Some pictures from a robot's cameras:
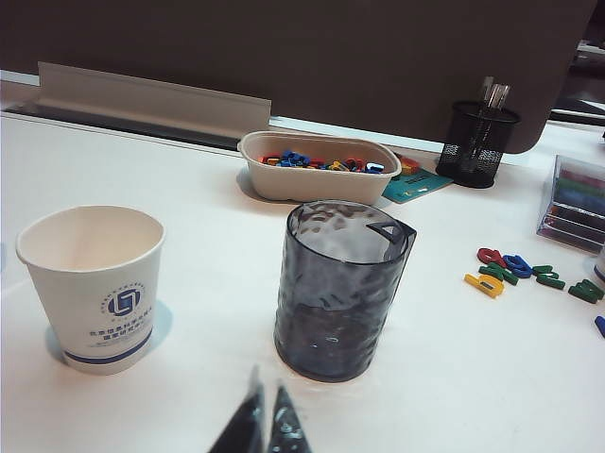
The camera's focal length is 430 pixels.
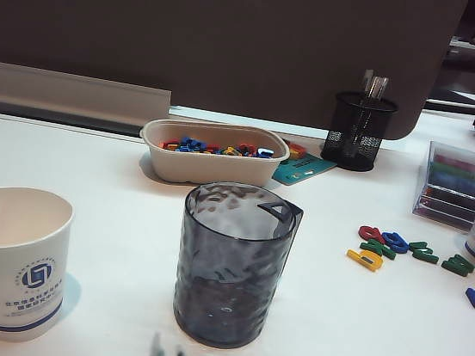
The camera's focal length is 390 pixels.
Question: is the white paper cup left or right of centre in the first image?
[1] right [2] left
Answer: [2]

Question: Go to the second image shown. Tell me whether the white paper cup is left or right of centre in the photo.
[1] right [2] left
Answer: [2]

